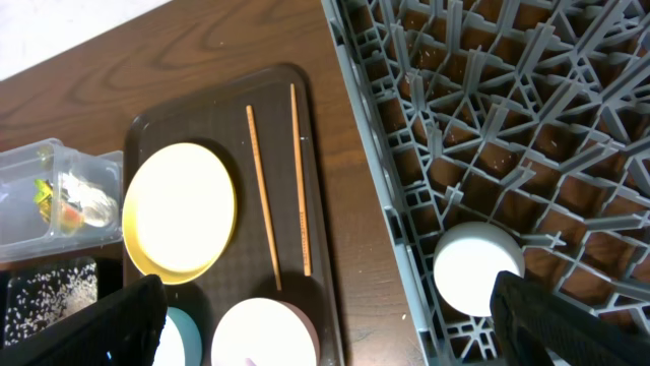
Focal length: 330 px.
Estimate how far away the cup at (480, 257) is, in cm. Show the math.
Actual size: about 6.8 cm
Endpoints: (445, 300), (503, 231)
Apparent size = sqrt((503 - 445)^2 + (300 - 231)^2) = 90 px
Distance from the camera = focal length * actual size / apparent size = 330 * 6.8 / 90 = 24.9 cm
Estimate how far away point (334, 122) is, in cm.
40.2
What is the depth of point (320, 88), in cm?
41.6
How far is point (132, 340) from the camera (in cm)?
8.2
